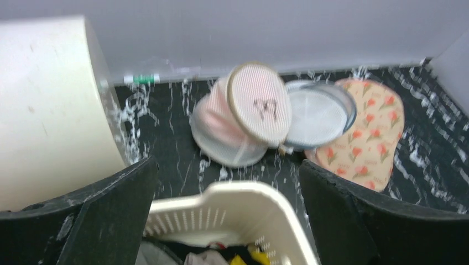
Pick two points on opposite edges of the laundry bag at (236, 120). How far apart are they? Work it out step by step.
Physical size ~ 20.5 cm
Endpoints: (199, 147), (285, 87)
Size in pixels = sqrt((285 - 199)**2 + (147 - 87)**2) = 105 px
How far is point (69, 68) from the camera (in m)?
0.243
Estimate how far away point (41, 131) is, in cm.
23.2
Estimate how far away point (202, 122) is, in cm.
42.6
